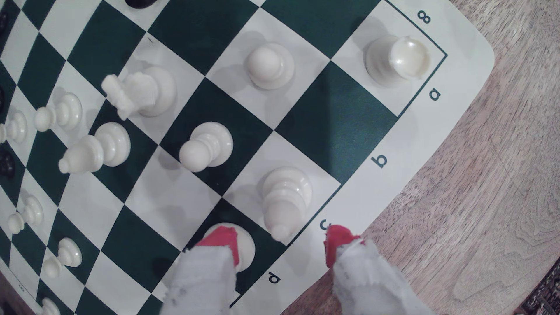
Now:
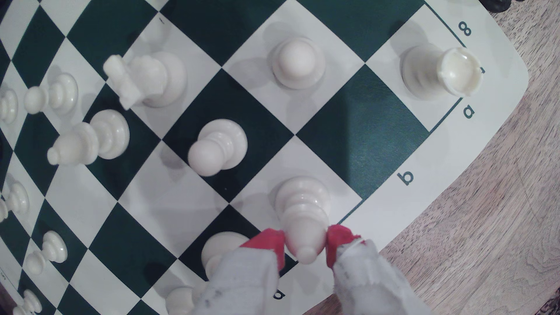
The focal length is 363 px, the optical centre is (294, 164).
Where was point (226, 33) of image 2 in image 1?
[206, 46]
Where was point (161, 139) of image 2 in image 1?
[158, 144]
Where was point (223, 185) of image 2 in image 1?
[215, 181]
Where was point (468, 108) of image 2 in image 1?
[434, 91]
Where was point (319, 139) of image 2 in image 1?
[296, 132]
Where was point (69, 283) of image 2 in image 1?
[85, 285]
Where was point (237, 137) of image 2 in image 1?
[223, 136]
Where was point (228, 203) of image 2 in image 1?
[221, 196]
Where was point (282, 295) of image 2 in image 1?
[277, 279]
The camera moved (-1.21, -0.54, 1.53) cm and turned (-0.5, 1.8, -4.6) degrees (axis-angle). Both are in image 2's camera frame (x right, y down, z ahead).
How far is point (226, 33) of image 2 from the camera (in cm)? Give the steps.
Match in image 1: (206, 46)
Lens distortion: too large to triangulate
Depth by eye ≈ 12.4 cm
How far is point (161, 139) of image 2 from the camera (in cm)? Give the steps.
Match in image 1: (158, 144)
Lens distortion: too large to triangulate
Depth by eye ≈ 13.4 cm
